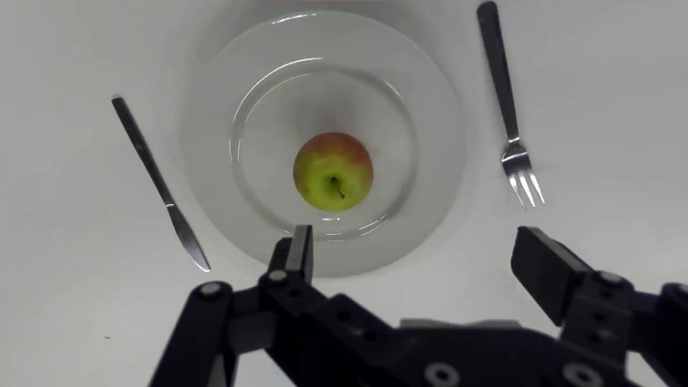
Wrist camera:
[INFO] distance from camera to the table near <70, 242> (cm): 41.0
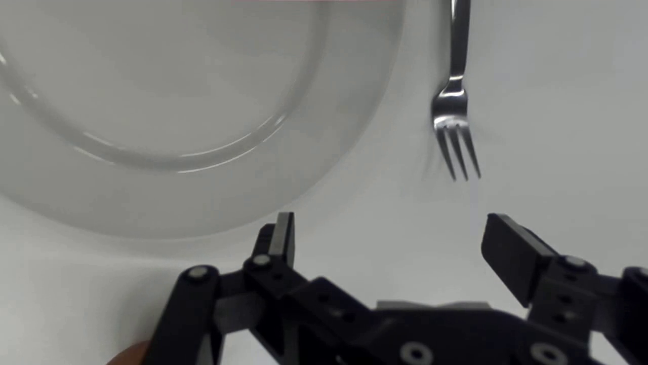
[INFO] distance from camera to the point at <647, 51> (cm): 23.8
